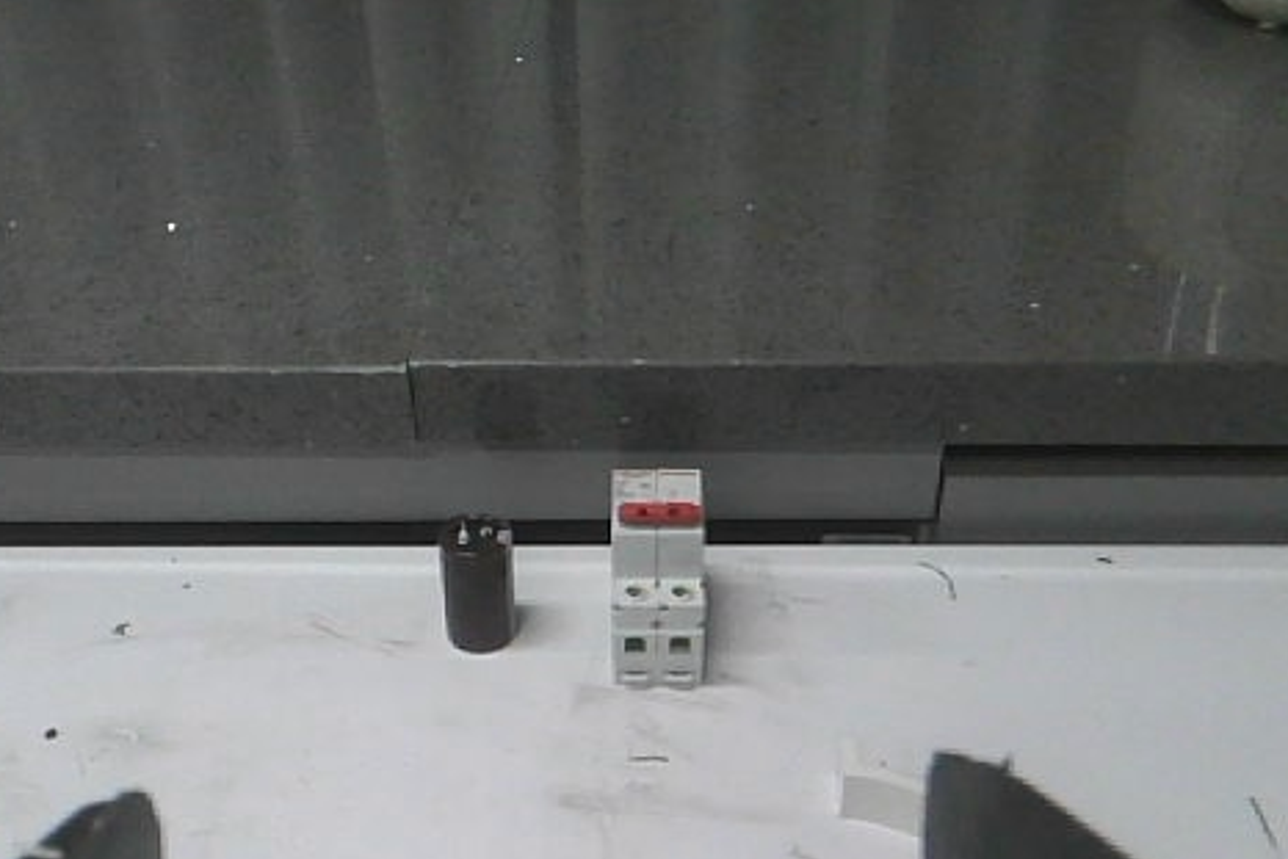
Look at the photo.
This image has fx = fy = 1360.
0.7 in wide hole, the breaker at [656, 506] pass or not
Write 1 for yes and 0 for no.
0

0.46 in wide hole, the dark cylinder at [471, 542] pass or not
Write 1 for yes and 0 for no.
0

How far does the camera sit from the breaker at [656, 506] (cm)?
51.6

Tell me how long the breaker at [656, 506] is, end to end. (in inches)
3.3

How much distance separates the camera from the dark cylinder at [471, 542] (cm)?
54.1

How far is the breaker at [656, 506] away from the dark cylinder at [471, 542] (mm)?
77

